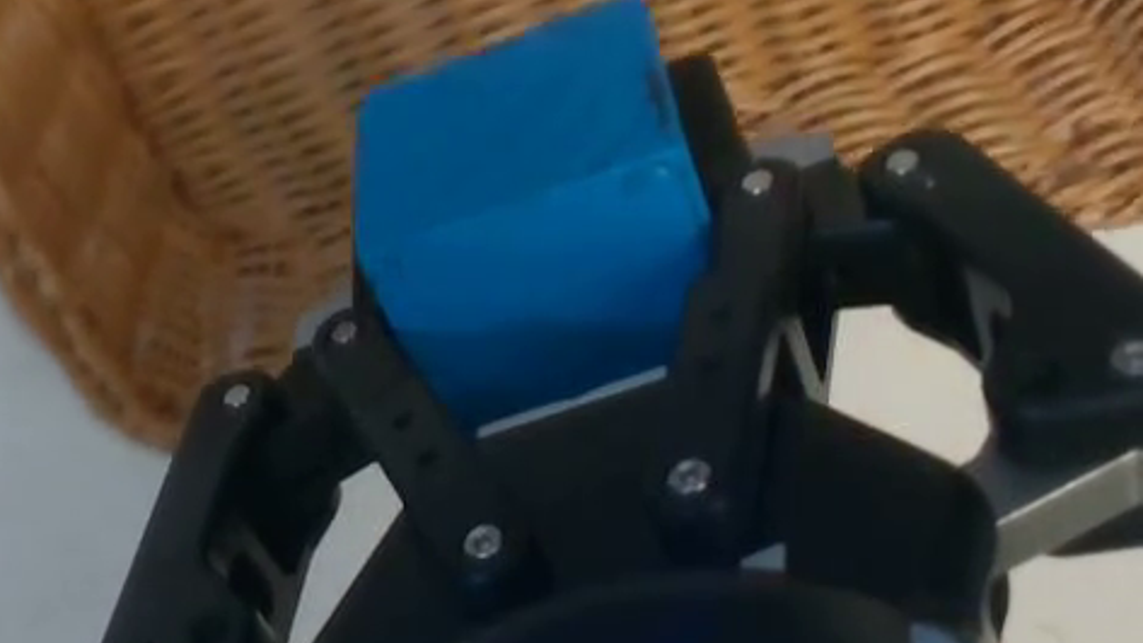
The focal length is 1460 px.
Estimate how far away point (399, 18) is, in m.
0.355
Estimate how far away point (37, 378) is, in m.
0.430
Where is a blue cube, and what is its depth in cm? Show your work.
Pixel: (491, 257)
Opposite edges: (365, 274), (693, 165)
Span in pixels = sqrt((693 - 365)**2 + (274 - 165)**2) = 346 px
Real span ~ 4.1 cm
Distance = focal length * real span / span in pixels = 1460 * 4.1 / 346 = 17.3 cm
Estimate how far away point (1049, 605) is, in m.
0.482
